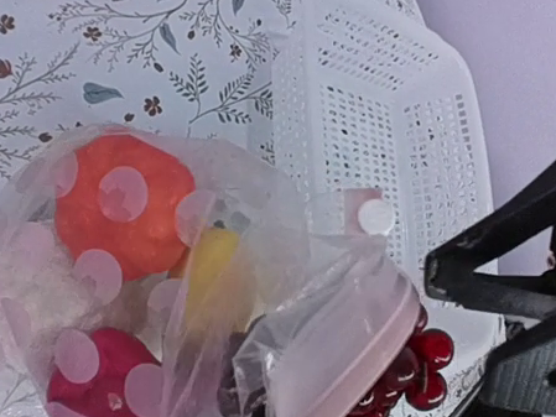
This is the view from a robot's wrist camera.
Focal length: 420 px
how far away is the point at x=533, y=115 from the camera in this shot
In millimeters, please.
Approx. 582 millimeters

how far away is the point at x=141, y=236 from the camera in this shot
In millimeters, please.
Approx. 186 millimeters

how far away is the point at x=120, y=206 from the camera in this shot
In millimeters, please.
Approx. 182 millimeters

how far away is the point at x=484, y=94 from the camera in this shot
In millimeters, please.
Approx. 636 millimeters

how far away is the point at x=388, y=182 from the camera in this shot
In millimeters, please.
Approx. 486 millimeters

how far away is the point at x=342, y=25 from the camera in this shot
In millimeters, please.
Approx. 369 millimeters

